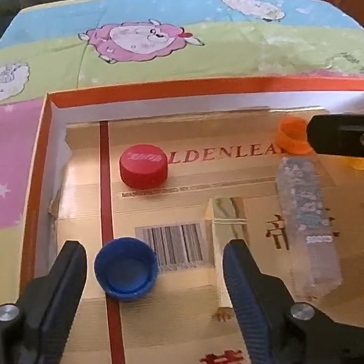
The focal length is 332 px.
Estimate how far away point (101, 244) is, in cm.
17.2
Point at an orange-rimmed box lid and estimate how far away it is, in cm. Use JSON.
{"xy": [39, 175], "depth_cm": 18.1}
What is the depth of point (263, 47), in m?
0.337
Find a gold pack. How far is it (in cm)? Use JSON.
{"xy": [226, 215], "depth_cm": 16.3}
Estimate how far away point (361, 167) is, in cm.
20.6
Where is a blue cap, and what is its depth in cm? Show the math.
Location: (126, 267)
Edge pixels: (98, 283), (155, 254)
Apparent span = sqrt((155 - 98)^2 + (283 - 254)^2) = 64 px
Physical span: about 3.1 cm
Depth = focal length * physical span / apparent span = 332 * 3.1 / 64 = 16.1 cm
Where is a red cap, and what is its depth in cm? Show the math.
Location: (142, 167)
Edge pixels: (118, 167), (168, 167)
Apparent span = 168 - 118 = 50 px
Physical span: about 2.9 cm
Depth = focal length * physical span / apparent span = 332 * 2.9 / 50 = 19.3 cm
